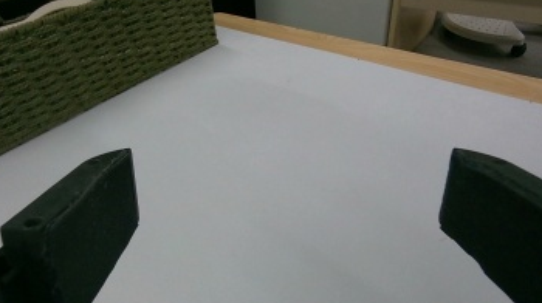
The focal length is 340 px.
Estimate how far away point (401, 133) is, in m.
0.332
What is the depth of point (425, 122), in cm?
34.2
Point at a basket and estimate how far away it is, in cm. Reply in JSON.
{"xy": [17, 79], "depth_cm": 36.5}
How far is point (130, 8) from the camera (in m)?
0.429
